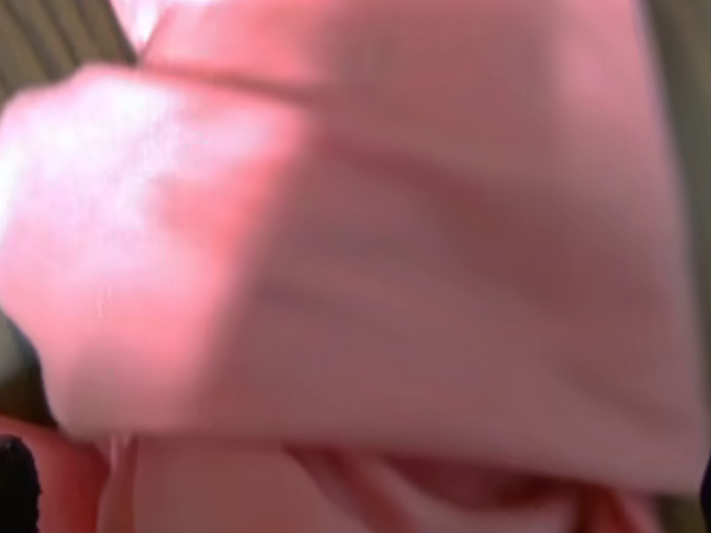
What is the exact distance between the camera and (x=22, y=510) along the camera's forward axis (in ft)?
0.311

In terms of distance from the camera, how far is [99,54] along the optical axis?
141mm

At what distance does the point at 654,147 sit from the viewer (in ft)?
0.590

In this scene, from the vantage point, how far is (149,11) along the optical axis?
0.139 metres

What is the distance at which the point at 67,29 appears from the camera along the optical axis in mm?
140

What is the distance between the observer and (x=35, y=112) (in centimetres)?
12.4

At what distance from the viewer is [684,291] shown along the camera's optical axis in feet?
0.580

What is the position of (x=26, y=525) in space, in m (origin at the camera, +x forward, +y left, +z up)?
(0.097, 0.045, -0.035)

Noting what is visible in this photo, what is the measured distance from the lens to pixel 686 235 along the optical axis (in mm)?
185

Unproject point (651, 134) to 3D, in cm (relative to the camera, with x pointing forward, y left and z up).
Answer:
(18.0, -7.7, 3.5)

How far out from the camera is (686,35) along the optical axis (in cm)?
19.4
